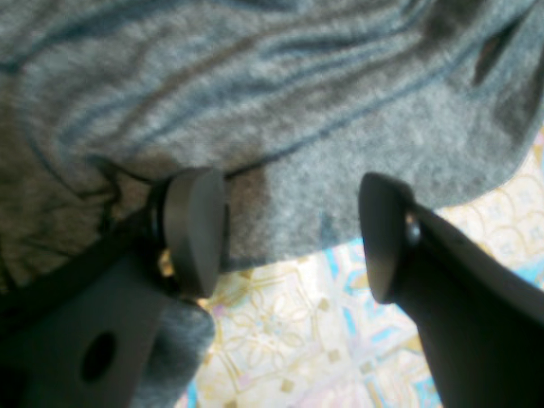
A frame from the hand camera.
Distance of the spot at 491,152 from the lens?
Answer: I'd say 7.4 inches.
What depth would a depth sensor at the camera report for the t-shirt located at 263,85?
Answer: Roughly 6.4 inches.
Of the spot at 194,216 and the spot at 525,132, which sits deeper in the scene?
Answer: It would be the spot at 525,132.
